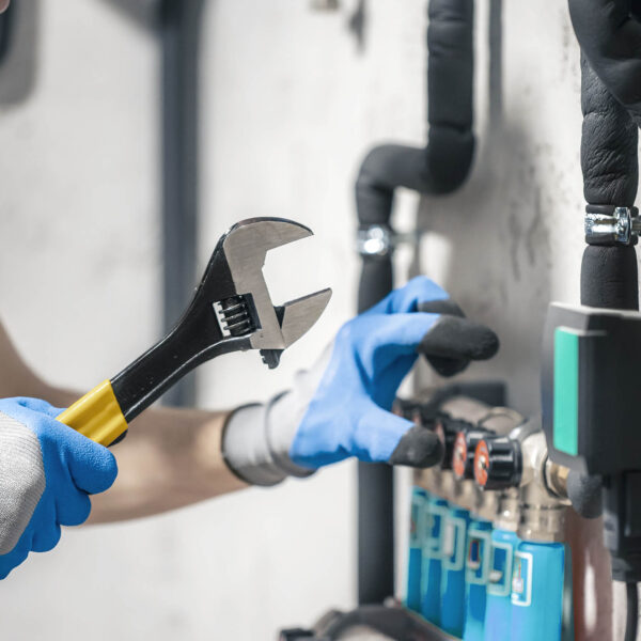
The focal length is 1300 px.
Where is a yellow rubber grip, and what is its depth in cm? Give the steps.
Pixel: (96, 415)
Endpoints: (64, 410), (126, 421)
Apparent size = √((126 - 64)² + (421 - 410)²) = 63 px
True size ≈ 4.1 cm
Depth = focal length × true size / apparent size = 1300 × 4.1 / 63 = 84.6 cm
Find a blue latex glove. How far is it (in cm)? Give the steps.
Pixel: (358, 392)
Endpoints: (240, 475), (463, 317)
Apparent size = √((463 - 240)² + (475 - 317)²) = 273 px
True size ≈ 20.6 cm
Depth = focal length × true size / apparent size = 1300 × 20.6 / 273 = 98.1 cm
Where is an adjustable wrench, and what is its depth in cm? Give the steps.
Pixel: (207, 329)
Endpoints: (83, 434), (310, 235)
Apparent size = √((310 - 83)² + (434 - 235)²) = 302 px
True size ≈ 20.0 cm
Depth = focal length × true size / apparent size = 1300 × 20.0 / 302 = 86.1 cm
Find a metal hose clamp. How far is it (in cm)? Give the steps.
Pixel: (382, 240)
Endpoints: (356, 244), (420, 236)
Apparent size = √((420 - 356)² + (244 - 236)²) = 64 px
True size ≈ 5.6 cm
Depth = focal length × true size / apparent size = 1300 × 5.6 / 64 = 113.7 cm
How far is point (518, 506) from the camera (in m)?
0.903
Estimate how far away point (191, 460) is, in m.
1.110
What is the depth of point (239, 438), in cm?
108.0
